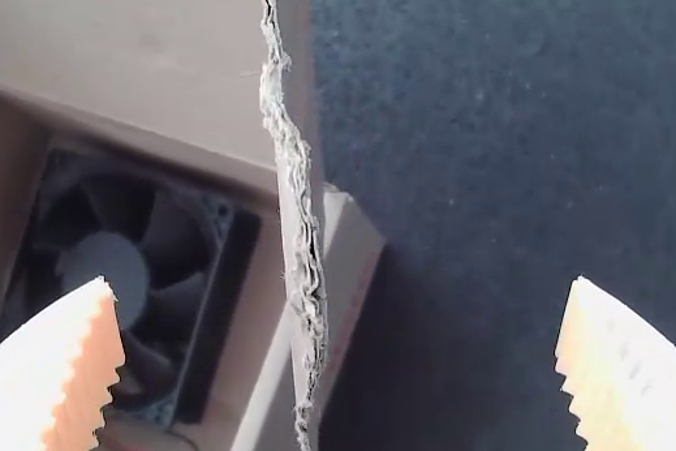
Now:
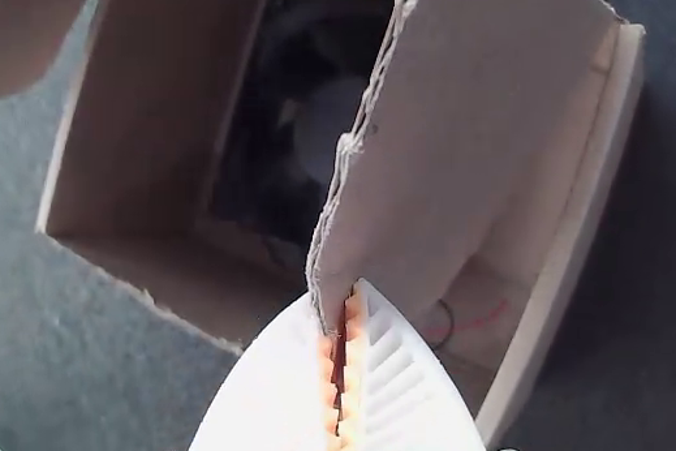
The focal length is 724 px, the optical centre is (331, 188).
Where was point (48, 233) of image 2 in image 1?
out of view
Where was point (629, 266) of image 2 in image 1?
[366, 412]
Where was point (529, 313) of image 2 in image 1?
[231, 447]
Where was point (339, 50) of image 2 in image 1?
[103, 207]
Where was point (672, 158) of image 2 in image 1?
[410, 313]
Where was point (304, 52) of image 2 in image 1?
[74, 207]
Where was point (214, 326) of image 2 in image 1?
out of view
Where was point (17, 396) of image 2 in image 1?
out of view
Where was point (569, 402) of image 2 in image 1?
out of view
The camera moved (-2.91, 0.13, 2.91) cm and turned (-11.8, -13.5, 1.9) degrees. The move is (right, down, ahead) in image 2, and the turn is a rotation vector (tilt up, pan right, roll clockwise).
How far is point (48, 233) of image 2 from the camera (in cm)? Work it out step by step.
In image 1: out of view, so can't triangulate
Depth by eye ~ 23.9 cm
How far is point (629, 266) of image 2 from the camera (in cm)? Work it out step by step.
In image 1: (366, 412)
Lens distortion: too large to triangulate
Depth by eye ~ 24.0 cm
